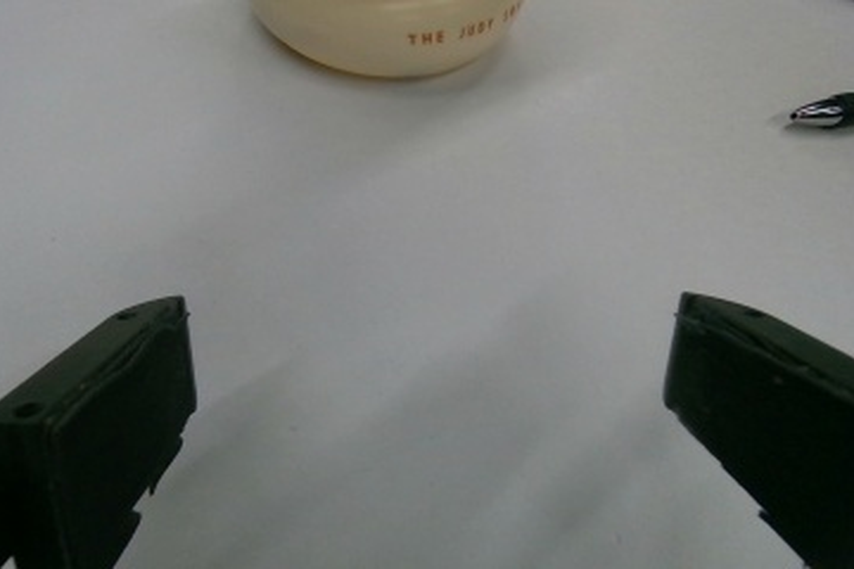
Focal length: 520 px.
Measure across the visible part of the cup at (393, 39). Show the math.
Physical span ~ 7.7 cm
Opposite edges: (278, 39), (501, 39)
Span in pixels = 501 - 278 = 223 px
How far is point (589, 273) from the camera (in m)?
0.145
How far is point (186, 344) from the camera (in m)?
0.085
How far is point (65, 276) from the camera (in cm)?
13.4
